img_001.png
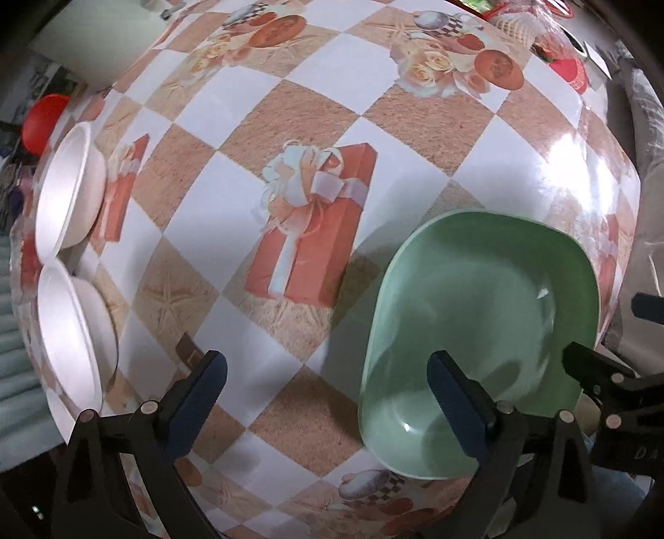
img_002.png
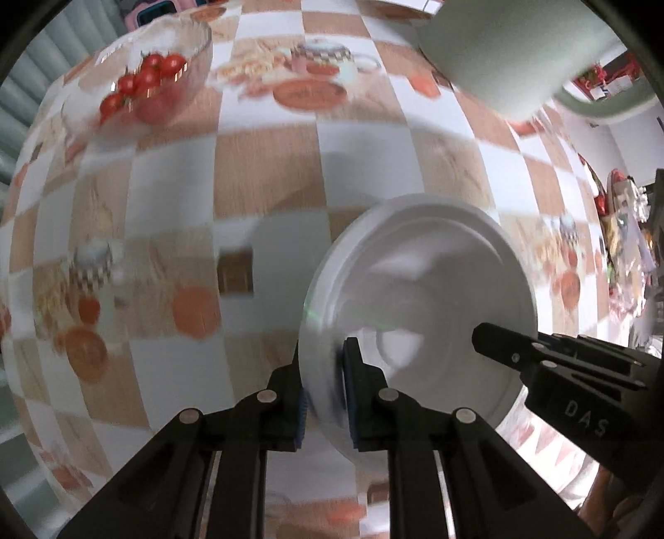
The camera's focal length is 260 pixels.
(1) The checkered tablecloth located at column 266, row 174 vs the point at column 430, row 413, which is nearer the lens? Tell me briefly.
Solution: The point at column 430, row 413 is nearer.
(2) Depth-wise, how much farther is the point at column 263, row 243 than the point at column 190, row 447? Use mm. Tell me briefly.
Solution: Around 81 millimeters, I think.
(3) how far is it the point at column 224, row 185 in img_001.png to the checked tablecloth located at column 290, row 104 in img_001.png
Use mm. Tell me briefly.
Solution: Just about 69 millimeters.
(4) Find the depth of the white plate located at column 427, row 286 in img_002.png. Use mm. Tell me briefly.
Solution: It's 139 millimeters away.
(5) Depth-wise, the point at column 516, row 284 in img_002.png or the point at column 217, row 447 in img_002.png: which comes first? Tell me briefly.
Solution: That's the point at column 217, row 447 in img_002.png.
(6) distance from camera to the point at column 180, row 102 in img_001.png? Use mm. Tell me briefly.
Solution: I'd estimate 149 millimeters.
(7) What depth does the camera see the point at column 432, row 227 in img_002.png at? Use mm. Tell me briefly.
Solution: The point at column 432, row 227 in img_002.png sits about 118 millimeters away.
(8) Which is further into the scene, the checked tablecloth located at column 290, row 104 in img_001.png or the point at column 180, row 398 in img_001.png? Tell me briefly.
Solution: It would be the checked tablecloth located at column 290, row 104 in img_001.png.
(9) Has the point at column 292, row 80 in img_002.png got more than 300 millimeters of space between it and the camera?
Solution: no
